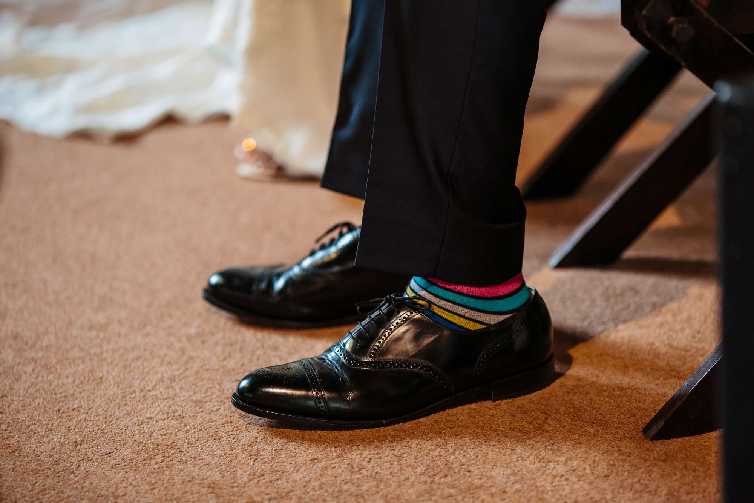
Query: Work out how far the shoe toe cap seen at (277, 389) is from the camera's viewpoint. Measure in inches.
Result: 31.1 inches or so.
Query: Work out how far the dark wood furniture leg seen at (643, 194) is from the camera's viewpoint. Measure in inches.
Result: 41.8 inches or so.
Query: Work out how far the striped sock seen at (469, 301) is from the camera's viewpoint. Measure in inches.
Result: 32.3 inches or so.
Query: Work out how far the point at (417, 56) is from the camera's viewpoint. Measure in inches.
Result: 30.0 inches or so.
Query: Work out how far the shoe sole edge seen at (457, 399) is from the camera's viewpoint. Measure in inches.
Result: 32.6 inches or so.
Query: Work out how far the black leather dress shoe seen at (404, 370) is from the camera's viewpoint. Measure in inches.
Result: 31.7 inches or so.
